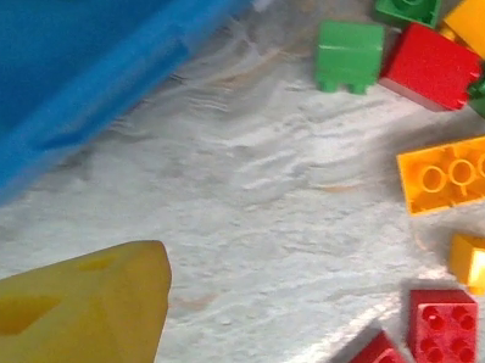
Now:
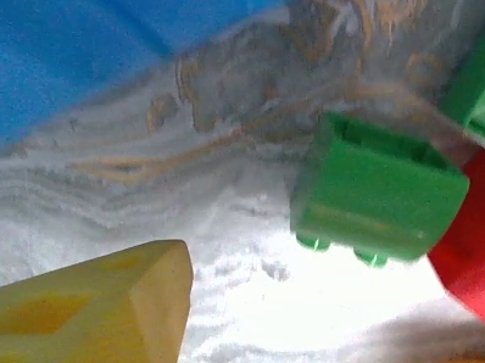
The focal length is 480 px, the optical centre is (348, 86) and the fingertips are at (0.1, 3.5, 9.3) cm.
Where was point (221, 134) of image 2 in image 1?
[271, 54]
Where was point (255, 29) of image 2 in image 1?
[276, 2]
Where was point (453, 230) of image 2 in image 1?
[387, 55]
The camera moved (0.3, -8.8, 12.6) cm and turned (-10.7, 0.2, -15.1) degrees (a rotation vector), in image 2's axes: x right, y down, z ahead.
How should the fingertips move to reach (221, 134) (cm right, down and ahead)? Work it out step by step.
Match in image 1: (271, 54)
Lens distortion: small
Without the rotation = (271, 54) rotated by (10.7, -0.2, 15.1) degrees = (290, -57)
Disparity in y = -57 − 134 = -191 px
Pixels from centre = -57 − 86 = -143 px
Depth = (focal length × move down − pixels from centre × move ahead) / disparity = (480 × (-8.8) − (-143) × 12.6) / (-191) = (-4224 − (-1801.8)) / (-191) = -2422.2 / (-191) = 12.7 cm
Right of the camera = (x − centre x) × depth / focal length = (221 − 348) × 12.7 / 480 = -3.4 cm
Down from the camera = (y − centre y) × depth / focal length = (134 − 86) × 12.7 / 480 = 1.3 cm
From the fingertips = (right, down, depth) − fingertips = (-3.4, 1.3, 12.7) − (0.1, 3.5, 9.3) = (-3.5, -2.2, 3.4) cm
Between the fingers? no
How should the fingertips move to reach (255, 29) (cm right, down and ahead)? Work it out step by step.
Match in image 1: (276, 2)
Lens distortion: small
Without the rotation = (276, 2) rotated by (10.7, -0.2, 15.1) degrees = (308, -111)
Disparity in y = -111 − 29 = -140 px
Pixels from centre = -111 − 86 = -197 px
Depth = (focal length × move down − pixels from centre × move ahead) / disparity = (480 × (-8.8) − (-197) × 12.6) / (-140) = (-4224 − (-2482.2)) / (-140) = -1741.8 / (-140) = 12.4 cm
Right of the camera = (x − centre x) × depth / focal length = (255 − 348) × 12.4 / 480 = -2.4 cm
Down from the camera = (y − centre y) × depth / focal length = (29 − 86) × 12.4 / 480 = -1.5 cm
From the fingertips = (right, down, depth) − fingertips = (-2.4, -1.5, 12.4) − (0.1, 3.5, 9.3) = (-2.5, -5.0, 3.1) cm
Between the fingers? no
